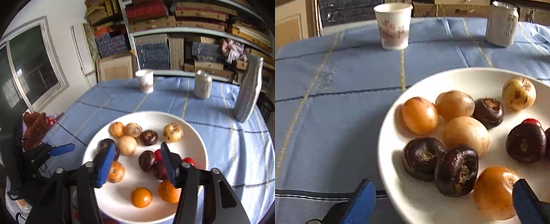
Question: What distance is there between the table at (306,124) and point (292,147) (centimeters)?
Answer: 4.0 centimeters.

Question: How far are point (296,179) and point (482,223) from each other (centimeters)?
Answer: 19.2 centimeters.

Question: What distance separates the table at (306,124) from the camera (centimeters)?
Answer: 26.4 centimeters.

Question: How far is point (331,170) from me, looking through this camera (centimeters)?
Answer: 21.0 centimeters.

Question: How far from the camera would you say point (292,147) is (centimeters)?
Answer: 23.5 centimeters.

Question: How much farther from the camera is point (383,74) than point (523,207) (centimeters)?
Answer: 26.0 centimeters.

